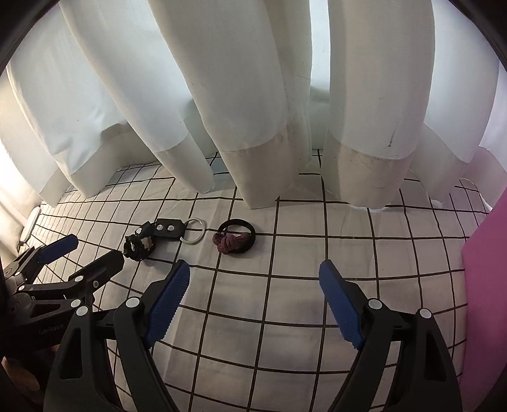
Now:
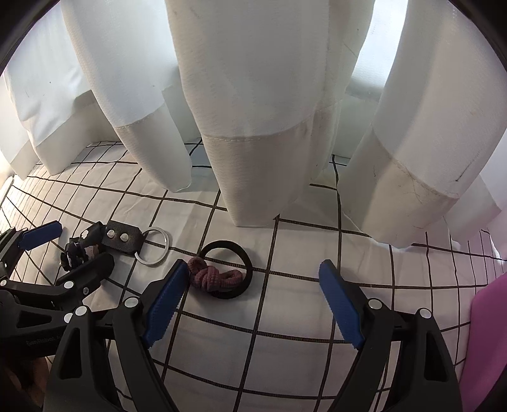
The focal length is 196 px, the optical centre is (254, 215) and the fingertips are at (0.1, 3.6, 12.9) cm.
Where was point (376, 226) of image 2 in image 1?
[349, 194]
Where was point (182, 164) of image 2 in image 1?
[206, 173]
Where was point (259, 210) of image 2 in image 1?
[264, 195]
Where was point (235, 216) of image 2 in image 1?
[248, 202]
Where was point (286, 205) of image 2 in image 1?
[283, 190]
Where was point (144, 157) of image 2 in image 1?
[179, 171]
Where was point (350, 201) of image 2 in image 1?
[328, 180]
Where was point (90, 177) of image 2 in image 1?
[129, 193]
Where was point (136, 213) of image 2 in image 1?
[177, 211]
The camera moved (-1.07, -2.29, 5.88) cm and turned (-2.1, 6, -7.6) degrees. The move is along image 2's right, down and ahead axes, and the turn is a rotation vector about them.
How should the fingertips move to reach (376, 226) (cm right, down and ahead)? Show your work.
In image 1: (349, 194)
Lens distortion: too large to triangulate
Estimated depth ≈ 11.3 cm
Right of the camera ≈ 8.2 cm
Down from the camera ≈ 0.7 cm
From the fingertips = (right, down, depth) - fingertips = (8.2, 0.7, 11.3) - (0.1, 3.6, 12.9) = (8.1, -2.9, -1.6) cm
If I closed now, would that point be between the fingertips? no
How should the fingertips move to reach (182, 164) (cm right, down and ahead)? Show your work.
In image 1: (206, 173)
Lens distortion: small
Corrected for the turn = (206, 173) rotated by (2.1, -6, 7.6) degrees = (190, 156)
Shift in x = 190 - 182 = 8 px, too small to triangulate
Estimated depth ≈ 14.1 cm
Right of the camera ≈ -5.6 cm
Down from the camera ≈ -4.0 cm
From the fingertips = (right, down, depth) - fingertips = (-5.6, -4.0, 14.1) - (0.1, 3.6, 12.9) = (-5.7, -7.6, 1.2) cm
If I closed now, would that point be between the fingertips? no
